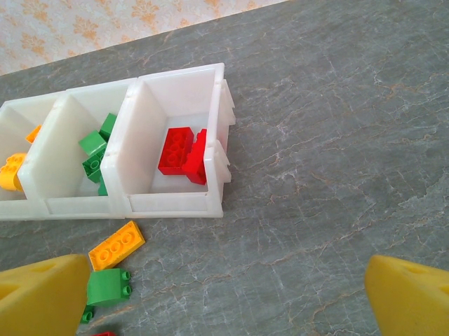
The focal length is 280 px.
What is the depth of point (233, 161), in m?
0.354
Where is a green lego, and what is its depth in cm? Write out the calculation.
Pixel: (108, 286)
Edge pixels: (109, 269), (109, 305)
Span in the image = 305 - 269 = 36 px
Physical span: about 3.8 cm
Distance = focal length * physical span / span in the image = 280 * 3.8 / 36 = 29.6 cm
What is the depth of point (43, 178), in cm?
33.9
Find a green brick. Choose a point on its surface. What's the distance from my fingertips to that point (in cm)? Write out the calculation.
Where the fingertips would meet: at (228, 268), depth: about 9.3 cm
Green brick: at (92, 143), depth: about 39.5 cm
Ahead = object depth - fingertip depth = 39.5 - 9.3 = 30.2 cm
Right of the fingertips: about -19.5 cm
Down from the fingertips: about -6.7 cm
Distance = sqrt(ahead^2 + right^2 + down^2) = sqrt(30.2^2 + (-19.5)^2 + (-6.7)^2) = 36.6 cm
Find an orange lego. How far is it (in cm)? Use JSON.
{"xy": [127, 239], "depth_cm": 32.4}
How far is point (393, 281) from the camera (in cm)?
7.9
